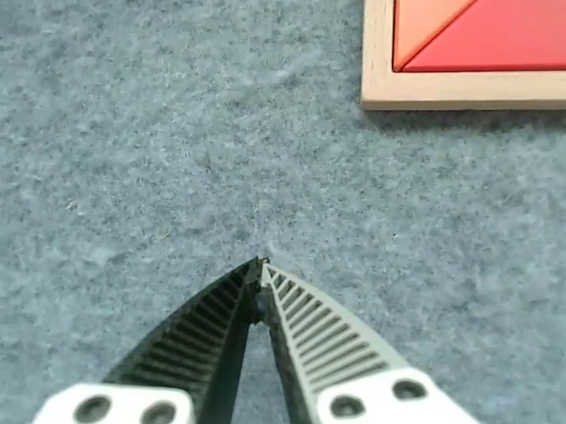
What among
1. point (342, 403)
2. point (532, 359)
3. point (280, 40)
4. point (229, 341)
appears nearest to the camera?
point (342, 403)

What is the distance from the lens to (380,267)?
13.5cm

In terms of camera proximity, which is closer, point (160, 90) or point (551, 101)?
point (551, 101)

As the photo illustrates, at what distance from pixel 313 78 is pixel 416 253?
7.2 cm

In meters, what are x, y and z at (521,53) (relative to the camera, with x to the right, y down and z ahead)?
(0.076, -0.051, 0.127)

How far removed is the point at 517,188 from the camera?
0.131 metres

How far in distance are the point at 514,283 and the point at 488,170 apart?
0.122 ft

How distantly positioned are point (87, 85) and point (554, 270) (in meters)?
0.181

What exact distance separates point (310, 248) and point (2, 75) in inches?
5.83

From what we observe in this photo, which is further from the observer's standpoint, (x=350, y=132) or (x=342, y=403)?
(x=350, y=132)

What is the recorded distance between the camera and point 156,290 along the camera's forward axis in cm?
14.5

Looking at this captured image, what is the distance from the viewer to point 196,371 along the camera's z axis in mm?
85

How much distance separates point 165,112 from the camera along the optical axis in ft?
0.503

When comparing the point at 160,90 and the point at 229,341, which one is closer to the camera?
the point at 229,341

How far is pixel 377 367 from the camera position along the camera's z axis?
8.3 centimetres

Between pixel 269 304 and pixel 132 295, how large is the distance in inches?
2.38

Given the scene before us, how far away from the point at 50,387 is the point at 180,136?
0.104m

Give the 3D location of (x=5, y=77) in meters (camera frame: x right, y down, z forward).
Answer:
(-0.116, -0.057, 0.167)

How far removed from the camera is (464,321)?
12.9 cm

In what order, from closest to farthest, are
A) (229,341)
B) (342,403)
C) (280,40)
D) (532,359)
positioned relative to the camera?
(342,403) → (229,341) → (532,359) → (280,40)

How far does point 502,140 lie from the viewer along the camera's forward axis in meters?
0.134

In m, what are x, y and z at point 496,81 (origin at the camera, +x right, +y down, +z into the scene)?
(0.069, -0.042, 0.129)

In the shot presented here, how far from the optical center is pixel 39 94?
0.534 ft
